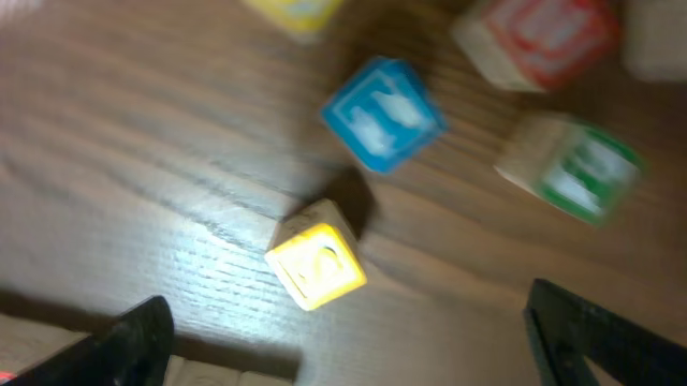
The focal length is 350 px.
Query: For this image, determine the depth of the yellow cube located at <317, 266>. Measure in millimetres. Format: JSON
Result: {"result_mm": 136}
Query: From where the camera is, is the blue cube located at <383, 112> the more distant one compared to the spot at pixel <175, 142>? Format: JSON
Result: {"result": false}
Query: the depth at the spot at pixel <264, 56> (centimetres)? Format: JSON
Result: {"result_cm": 14.3}
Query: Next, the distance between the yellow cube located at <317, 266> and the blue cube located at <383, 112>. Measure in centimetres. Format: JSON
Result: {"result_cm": 6.4}
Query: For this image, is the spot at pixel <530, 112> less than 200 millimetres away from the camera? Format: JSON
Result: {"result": true}
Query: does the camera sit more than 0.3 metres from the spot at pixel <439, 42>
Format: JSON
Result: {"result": false}
